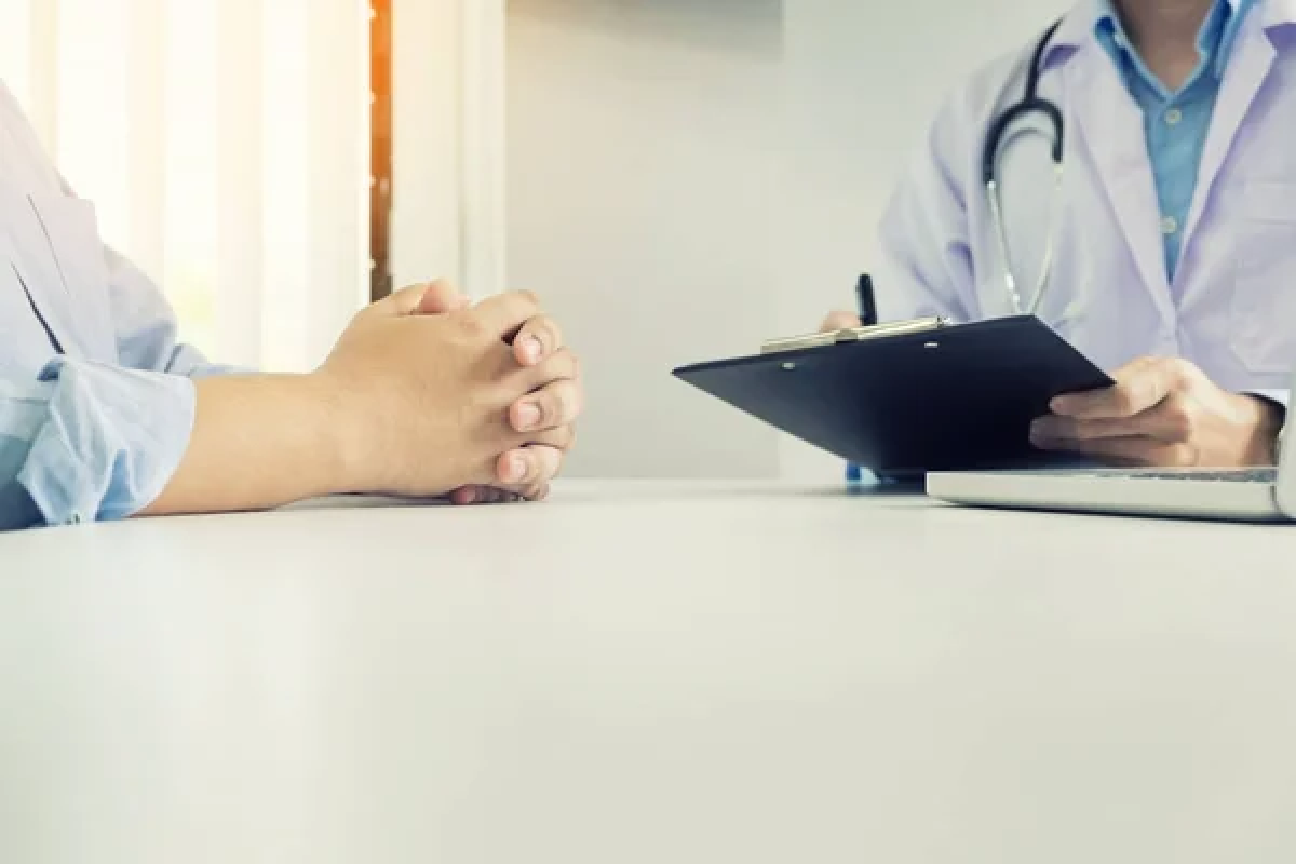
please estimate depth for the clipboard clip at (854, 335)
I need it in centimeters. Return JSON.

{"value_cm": 100}

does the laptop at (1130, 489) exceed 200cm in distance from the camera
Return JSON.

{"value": false}

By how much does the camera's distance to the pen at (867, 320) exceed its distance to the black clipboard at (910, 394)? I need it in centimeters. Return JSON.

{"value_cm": 21}

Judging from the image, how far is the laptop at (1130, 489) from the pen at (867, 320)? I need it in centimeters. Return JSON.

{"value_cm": 41}

